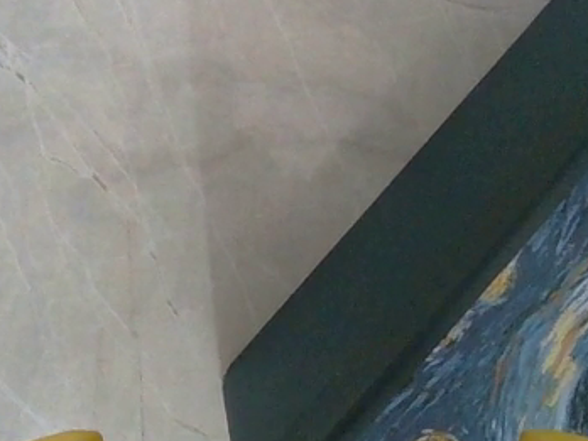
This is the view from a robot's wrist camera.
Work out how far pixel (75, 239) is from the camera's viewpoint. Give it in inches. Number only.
6.9

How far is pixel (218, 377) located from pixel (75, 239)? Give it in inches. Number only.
2.2

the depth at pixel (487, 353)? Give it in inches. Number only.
4.5

